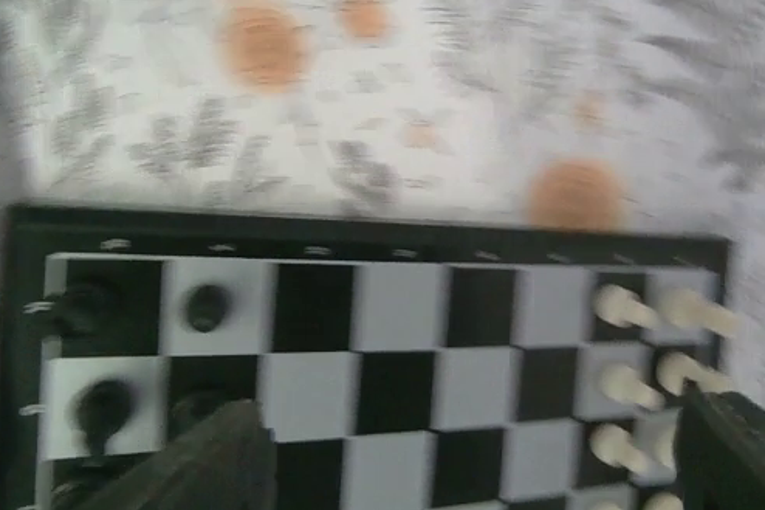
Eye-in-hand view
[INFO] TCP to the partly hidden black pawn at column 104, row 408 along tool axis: 0.084 m
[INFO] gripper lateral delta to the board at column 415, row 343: 0.028 m left
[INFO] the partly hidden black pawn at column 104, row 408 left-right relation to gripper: left
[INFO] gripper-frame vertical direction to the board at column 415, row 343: down
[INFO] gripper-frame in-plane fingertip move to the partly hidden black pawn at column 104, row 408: 0.121 m left; 0.077 m down
